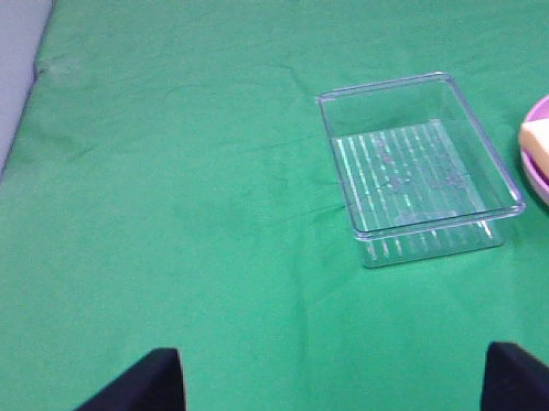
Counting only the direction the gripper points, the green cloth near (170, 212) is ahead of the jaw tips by 38.1 cm.
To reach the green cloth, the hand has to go left.
